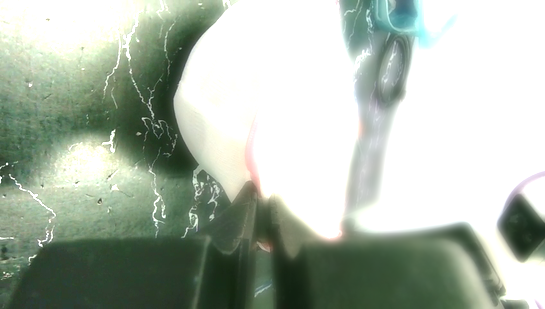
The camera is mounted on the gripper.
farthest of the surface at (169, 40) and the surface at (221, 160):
The surface at (169, 40).
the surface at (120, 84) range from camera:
19 cm.
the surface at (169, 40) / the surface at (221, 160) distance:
11 cm.
